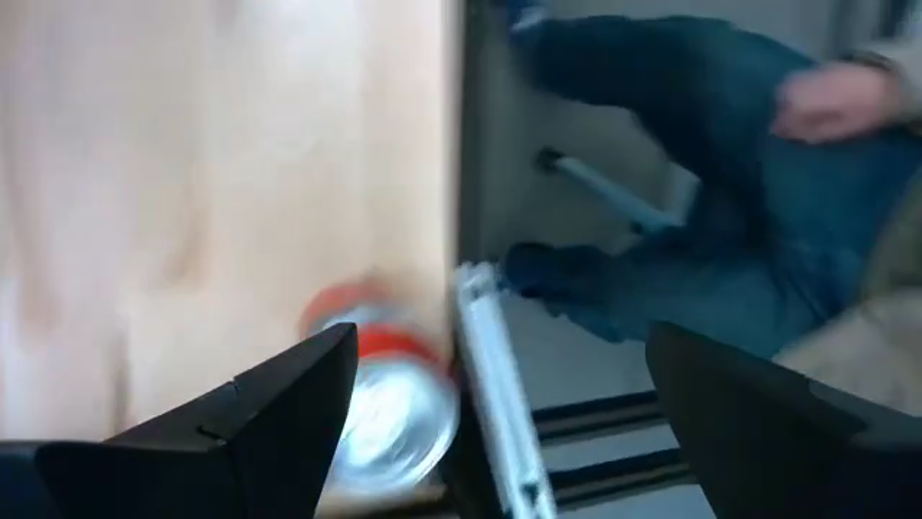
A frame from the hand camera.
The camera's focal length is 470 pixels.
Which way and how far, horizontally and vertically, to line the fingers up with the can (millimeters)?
left: 36; down: 70

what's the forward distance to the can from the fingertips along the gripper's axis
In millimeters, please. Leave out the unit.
60

